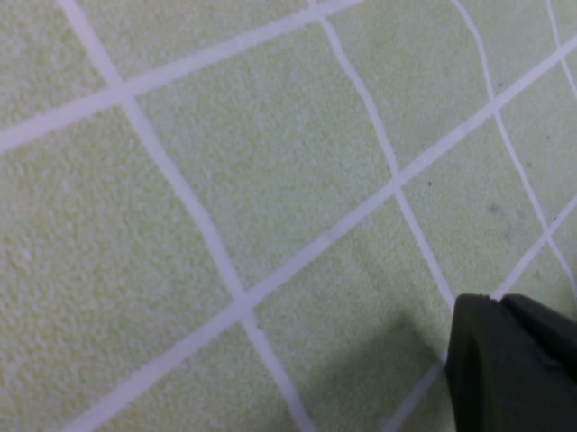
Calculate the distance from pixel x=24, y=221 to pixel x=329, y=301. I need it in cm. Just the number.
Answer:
5.7
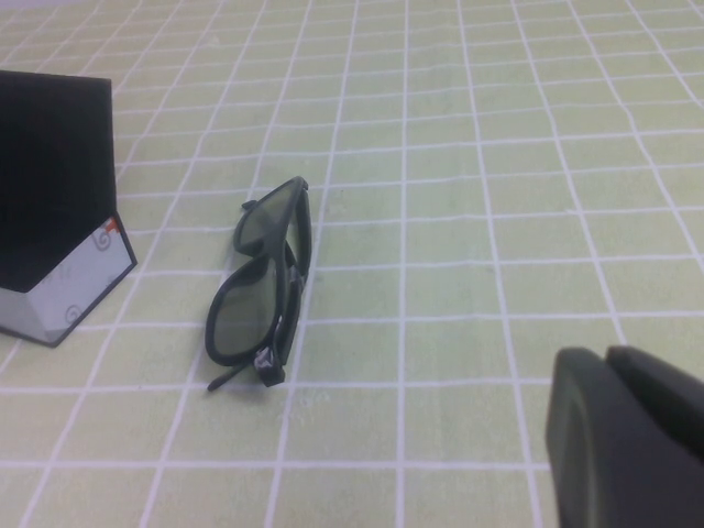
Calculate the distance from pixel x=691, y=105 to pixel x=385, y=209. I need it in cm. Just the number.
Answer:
23.6
